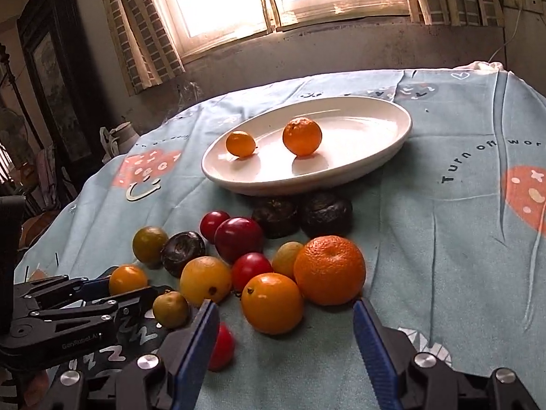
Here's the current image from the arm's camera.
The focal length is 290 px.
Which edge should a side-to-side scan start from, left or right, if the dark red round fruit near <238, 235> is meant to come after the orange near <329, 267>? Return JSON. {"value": "right"}
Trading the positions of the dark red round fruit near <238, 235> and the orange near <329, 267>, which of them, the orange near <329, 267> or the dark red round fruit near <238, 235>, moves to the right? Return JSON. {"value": "the dark red round fruit"}
